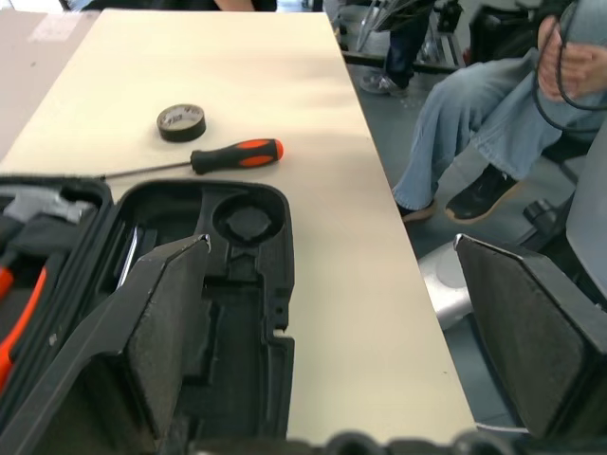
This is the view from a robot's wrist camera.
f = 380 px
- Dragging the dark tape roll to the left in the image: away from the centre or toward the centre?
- away from the centre
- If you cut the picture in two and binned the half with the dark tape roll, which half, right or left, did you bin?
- left
